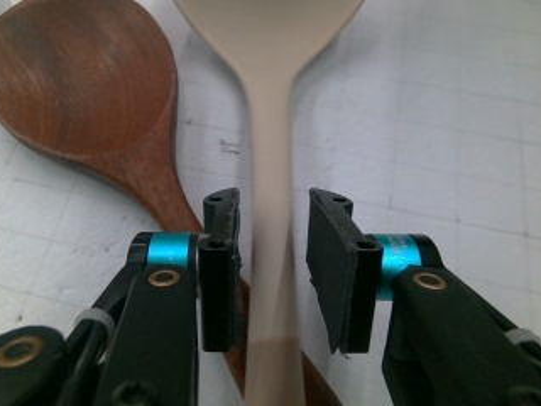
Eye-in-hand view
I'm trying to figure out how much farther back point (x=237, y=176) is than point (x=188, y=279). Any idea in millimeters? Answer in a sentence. Taking point (x=188, y=279) as the reference, point (x=237, y=176) is farther away by 74 mm.
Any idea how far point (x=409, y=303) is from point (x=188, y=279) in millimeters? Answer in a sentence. From point (x=409, y=303) to point (x=188, y=279) it is 39 mm.
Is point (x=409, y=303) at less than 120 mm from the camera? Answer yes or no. Yes.
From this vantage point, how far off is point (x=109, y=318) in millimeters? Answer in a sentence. Point (x=109, y=318) has a depth from the camera of 61 mm.
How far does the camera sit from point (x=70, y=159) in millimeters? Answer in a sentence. From where the picture was taken, point (x=70, y=159) is about 123 mm away.
